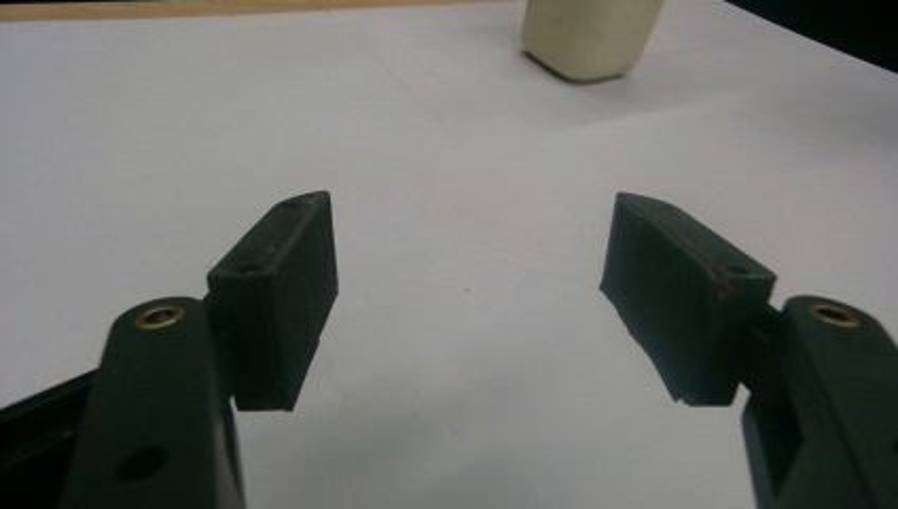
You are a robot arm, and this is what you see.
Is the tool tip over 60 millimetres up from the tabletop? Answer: Yes.
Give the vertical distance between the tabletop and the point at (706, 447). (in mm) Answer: It's 0 millimetres up.
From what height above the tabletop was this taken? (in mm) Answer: The camera is at 150 millimetres.
